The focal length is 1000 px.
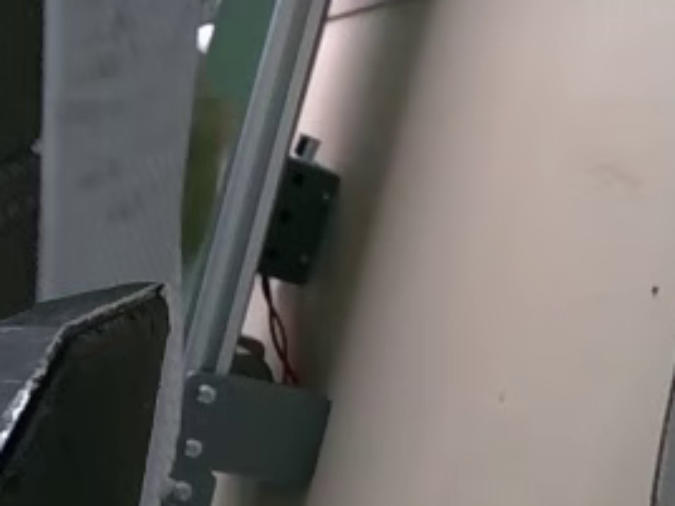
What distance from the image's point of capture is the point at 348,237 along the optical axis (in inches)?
17.61

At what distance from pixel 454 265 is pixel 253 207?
0.109 meters

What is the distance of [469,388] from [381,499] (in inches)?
2.47

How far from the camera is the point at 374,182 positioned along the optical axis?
1.435 ft

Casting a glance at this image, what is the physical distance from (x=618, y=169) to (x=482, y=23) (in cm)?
11.6

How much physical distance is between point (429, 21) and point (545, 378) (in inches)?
7.34

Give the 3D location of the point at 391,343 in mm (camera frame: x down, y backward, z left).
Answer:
(36, -391, -22)

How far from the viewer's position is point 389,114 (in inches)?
17.30

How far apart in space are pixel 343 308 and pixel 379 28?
13.3 centimetres

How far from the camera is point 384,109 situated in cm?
44.5

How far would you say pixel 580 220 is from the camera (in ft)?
0.997

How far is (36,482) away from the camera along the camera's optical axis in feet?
0.218

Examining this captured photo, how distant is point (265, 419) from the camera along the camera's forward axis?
16.60 inches

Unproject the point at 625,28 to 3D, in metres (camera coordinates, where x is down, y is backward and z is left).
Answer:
(-0.069, -0.306, -0.089)

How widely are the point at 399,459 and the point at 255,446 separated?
3.16 inches

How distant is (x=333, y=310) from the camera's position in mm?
444

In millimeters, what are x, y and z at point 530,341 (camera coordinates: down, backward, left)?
(28, -312, -61)

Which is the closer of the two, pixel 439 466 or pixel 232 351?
pixel 439 466

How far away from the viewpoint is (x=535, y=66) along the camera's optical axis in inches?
13.66
